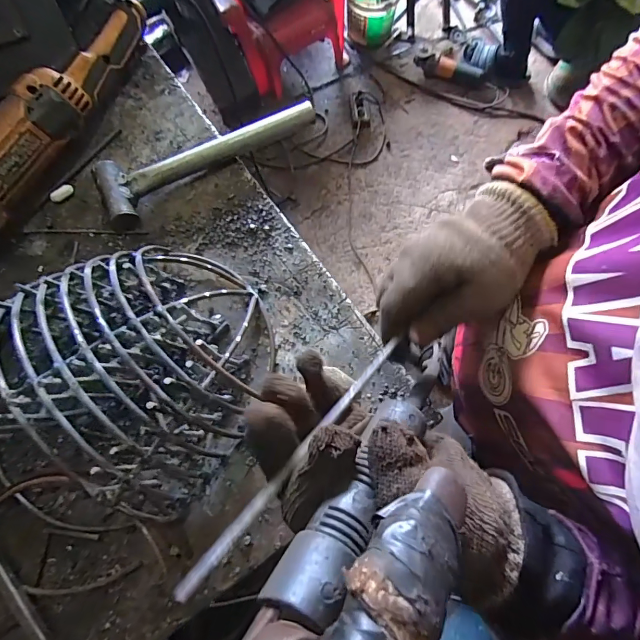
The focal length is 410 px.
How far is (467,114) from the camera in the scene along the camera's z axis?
57.20 inches

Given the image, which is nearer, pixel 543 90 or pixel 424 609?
pixel 424 609

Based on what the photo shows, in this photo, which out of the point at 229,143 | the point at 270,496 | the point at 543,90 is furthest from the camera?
the point at 543,90

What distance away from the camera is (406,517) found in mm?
154

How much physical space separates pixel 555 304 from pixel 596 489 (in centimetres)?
11.3

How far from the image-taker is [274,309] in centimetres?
40.9

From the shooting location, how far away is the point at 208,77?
1.41 metres

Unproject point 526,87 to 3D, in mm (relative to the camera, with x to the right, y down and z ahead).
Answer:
(754, -848, 1462)

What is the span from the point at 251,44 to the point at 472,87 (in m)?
0.78

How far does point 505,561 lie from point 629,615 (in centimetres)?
7.4

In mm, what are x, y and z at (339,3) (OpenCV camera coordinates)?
(68, -1073, 1376)

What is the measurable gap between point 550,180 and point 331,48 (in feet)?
4.98

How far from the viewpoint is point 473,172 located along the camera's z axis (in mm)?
1411

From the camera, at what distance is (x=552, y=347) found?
0.858ft

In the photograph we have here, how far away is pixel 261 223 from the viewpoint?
0.43 m

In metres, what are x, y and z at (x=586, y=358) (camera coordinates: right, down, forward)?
(0.158, 0.022, 0.239)

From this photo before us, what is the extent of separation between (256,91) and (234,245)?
1.27 metres

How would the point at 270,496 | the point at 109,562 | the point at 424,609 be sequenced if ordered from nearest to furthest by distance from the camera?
the point at 424,609, the point at 270,496, the point at 109,562

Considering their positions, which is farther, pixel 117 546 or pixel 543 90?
pixel 543 90

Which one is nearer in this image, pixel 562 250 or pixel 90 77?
pixel 562 250

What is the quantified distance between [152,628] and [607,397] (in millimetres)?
385

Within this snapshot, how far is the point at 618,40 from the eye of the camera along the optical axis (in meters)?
1.16

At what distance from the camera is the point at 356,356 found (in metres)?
0.39
